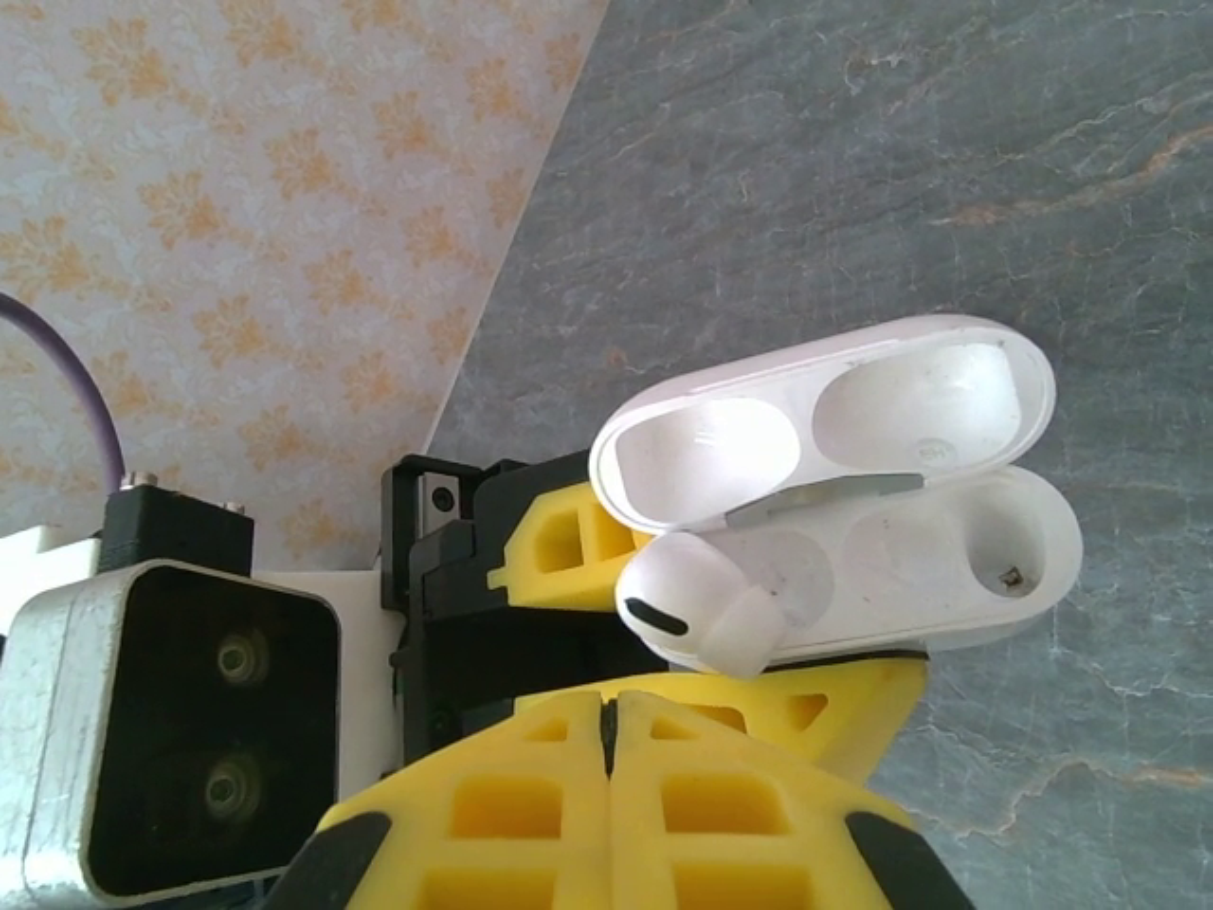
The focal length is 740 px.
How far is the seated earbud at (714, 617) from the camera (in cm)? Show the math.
Physical size ≈ 2.3 cm
Edge pixels: (631, 561), (771, 655)
Size in pixels = √((771 - 631)² + (655 - 561)²) = 169 px
Distance from the camera = focal length · physical size / size in pixels = 740 · 2.3 / 169 = 10.1 cm
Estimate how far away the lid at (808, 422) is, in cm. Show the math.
Physical size ≈ 5.9 cm
Edge pixels: (589, 466), (1050, 374)
Size in pixels = √((1050 - 589)² + (466 - 374)²) = 470 px
Distance from the camera = focal length · physical size / size in pixels = 740 · 5.9 / 470 = 9.3 cm
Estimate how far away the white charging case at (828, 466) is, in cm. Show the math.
Physical size ≈ 4.2 cm
Edge pixels: (807, 343), (860, 649)
Size in pixels = √((860 - 807)² + (649 - 343)²) = 311 px
Distance from the camera = focal length · physical size / size in pixels = 740 · 4.2 / 311 = 10.0 cm
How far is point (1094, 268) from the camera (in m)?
0.331
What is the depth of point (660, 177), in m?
0.533
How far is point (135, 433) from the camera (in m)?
0.552
